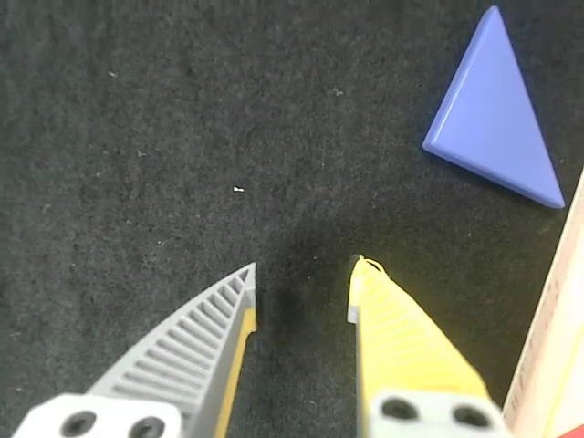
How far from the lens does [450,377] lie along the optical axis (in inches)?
3.28

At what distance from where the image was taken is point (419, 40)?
0.442ft

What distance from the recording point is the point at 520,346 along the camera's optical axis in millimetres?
139

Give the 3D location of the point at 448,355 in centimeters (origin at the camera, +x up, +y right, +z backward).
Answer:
(-3.0, 3.5, -8.9)

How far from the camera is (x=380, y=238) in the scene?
13.8 centimetres

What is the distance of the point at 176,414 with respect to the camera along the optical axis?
0.242 feet

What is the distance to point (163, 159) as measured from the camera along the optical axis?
13.7 centimetres

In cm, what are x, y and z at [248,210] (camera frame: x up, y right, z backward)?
(0.1, -1.1, -13.7)

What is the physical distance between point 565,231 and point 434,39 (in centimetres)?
7.5

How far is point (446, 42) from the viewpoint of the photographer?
5.31 inches

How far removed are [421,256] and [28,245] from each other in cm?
13.0

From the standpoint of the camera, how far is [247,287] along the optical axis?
11.9cm

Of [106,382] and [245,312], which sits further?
[245,312]

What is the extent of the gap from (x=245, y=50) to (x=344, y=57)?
1.27 inches

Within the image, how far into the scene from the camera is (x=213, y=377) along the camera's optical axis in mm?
88

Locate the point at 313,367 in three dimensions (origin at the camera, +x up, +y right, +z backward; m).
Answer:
(-0.052, 0.011, -0.140)

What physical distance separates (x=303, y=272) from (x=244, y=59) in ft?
0.237

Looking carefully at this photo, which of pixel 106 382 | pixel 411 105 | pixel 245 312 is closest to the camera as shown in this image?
pixel 106 382

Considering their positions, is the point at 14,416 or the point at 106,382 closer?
the point at 106,382

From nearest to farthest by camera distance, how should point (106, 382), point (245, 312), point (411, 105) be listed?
point (106, 382) → point (245, 312) → point (411, 105)

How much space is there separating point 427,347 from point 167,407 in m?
0.056

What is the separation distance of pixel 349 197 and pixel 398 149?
23mm

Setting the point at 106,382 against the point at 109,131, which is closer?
the point at 106,382
